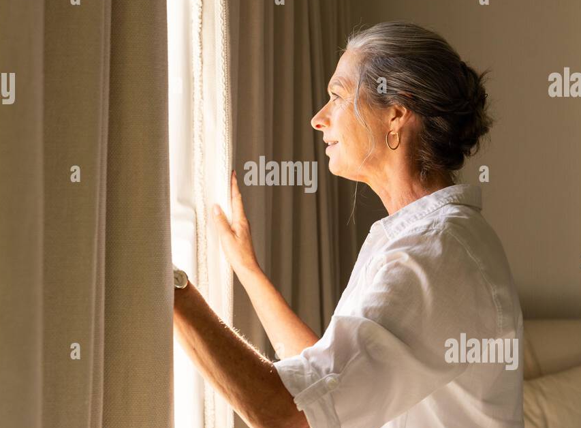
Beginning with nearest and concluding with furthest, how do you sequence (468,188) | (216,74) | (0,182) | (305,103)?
1. (0,182)
2. (468,188)
3. (216,74)
4. (305,103)

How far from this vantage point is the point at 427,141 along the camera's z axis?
128cm

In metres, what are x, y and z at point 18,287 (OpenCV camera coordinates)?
(-0.28, 0.08, 0.80)

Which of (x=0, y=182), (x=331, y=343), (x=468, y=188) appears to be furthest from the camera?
(x=468, y=188)

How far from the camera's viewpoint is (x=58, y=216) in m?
0.93

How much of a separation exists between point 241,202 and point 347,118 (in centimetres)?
35

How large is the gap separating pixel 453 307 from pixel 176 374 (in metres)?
0.72

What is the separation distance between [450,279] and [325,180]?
160 centimetres

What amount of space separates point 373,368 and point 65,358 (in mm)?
374

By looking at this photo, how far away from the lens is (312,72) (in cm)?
244

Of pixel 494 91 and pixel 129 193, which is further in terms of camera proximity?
pixel 494 91

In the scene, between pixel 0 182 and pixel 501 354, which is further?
pixel 501 354

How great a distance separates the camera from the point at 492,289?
3.50 feet

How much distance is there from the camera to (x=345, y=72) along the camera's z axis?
1353 millimetres

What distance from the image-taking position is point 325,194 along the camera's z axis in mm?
2542

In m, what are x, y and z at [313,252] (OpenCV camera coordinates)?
(0.07, 0.12, 2.35)

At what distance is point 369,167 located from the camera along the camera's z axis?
4.36 ft

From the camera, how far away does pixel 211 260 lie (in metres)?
1.60

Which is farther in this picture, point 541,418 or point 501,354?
point 541,418

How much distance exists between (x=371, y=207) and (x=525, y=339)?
2.53 ft

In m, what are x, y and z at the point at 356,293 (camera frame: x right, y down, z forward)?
(0.10, 0.13, 1.22)

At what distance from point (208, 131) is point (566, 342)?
1794 millimetres

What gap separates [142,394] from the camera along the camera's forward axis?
1.08 metres
